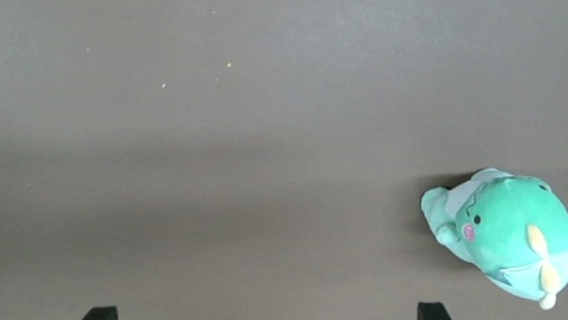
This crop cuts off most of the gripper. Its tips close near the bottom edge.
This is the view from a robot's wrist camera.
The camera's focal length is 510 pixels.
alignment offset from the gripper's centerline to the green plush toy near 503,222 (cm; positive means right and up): [19.1, -5.5]
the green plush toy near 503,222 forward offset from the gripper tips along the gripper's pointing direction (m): 0.275
